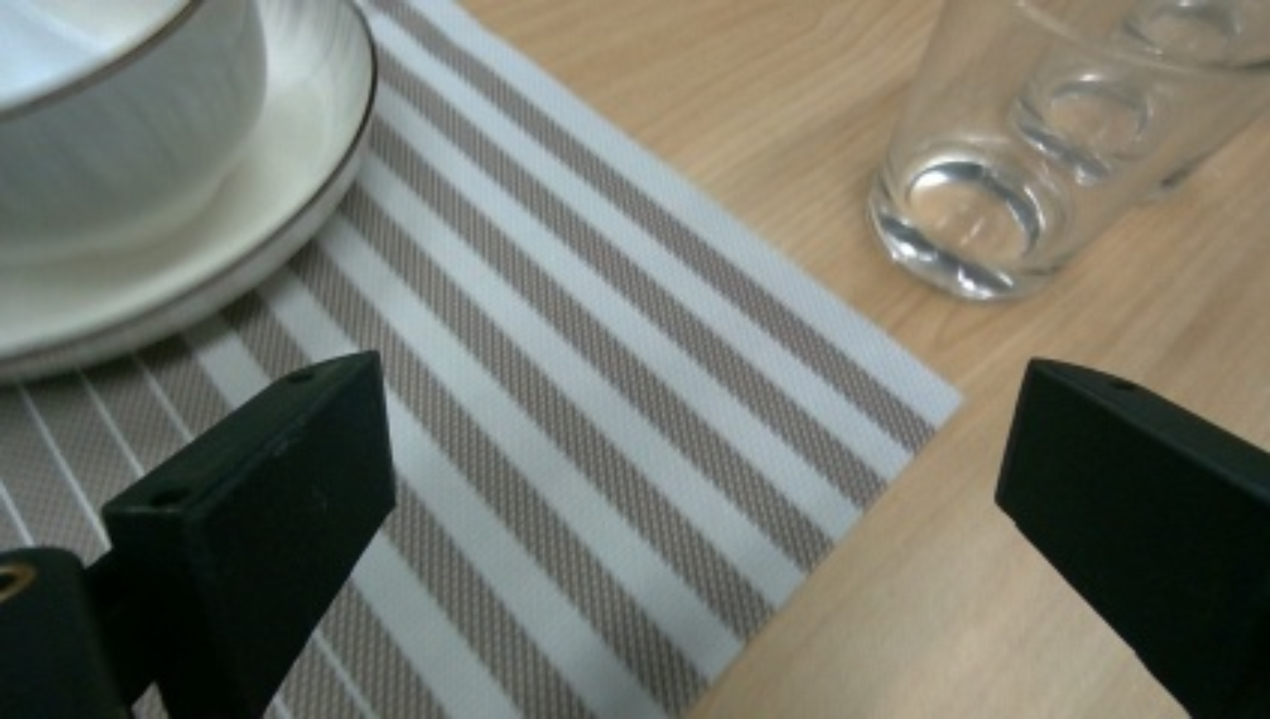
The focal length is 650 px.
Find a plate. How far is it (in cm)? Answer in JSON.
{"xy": [283, 166], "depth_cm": 20.5}
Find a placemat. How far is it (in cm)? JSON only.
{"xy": [600, 420], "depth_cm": 17.3}
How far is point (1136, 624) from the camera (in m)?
0.070
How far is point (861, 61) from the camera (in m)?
0.258
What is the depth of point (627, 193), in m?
0.216
